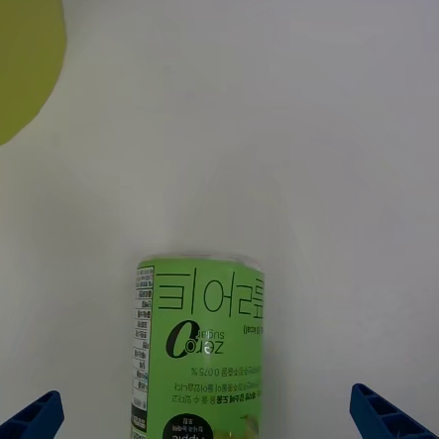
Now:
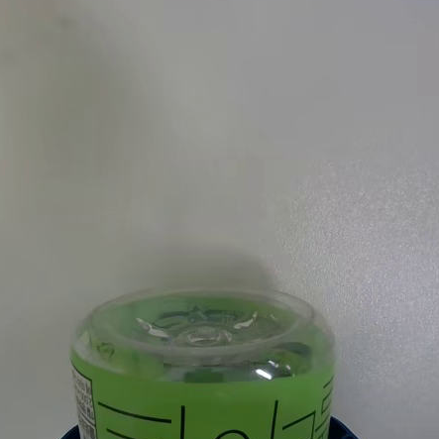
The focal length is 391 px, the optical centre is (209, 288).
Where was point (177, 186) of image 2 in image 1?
[182, 193]
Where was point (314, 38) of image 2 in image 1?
[257, 121]
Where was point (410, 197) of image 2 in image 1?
[311, 200]
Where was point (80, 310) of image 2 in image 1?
[118, 266]
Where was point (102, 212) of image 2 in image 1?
[137, 207]
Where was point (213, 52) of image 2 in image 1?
[204, 126]
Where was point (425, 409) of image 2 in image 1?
[329, 324]
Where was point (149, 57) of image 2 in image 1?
[169, 127]
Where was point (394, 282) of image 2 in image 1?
[305, 247]
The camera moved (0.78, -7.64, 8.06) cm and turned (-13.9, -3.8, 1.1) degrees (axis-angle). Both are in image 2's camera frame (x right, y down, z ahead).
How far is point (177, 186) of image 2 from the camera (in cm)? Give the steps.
Match in image 1: (182, 193)
Lens distortion: small
Without the rotation = (182, 193) rotated by (13.9, 3.8, -1.1) degrees = (204, 85)
Parallax in y = 85 − 186 = -101 px
Pixels from centre = 85 − 288 = -203 px
Depth = (focal length × move down − pixels from centre × move ahead) / parallax = (391 × (-7.64) − (-203) × 8.06) / (-101) = (-2987.24 − (-1636.18)) / (-101) = -1351.06 / (-101) = 13.4 cm
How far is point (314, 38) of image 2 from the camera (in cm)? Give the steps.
Match in image 1: (257, 121)
Lens distortion: small
Without the rotation = (257, 121) rotated by (13.9, 3.8, -1.1) degrees = (288, -11)
Parallax in y = -11 − 38 = -49 px
Pixels from centre = -11 − 288 = -299 px
Depth = (focal length × move down − pixels from centre × move ahead) / parallax = (391 × (-7.64) − (-299) × 8.06) / (-49) = (-2987.24 − (-2409.94)) / (-49) = -577.3 / (-49) = 11.8 cm
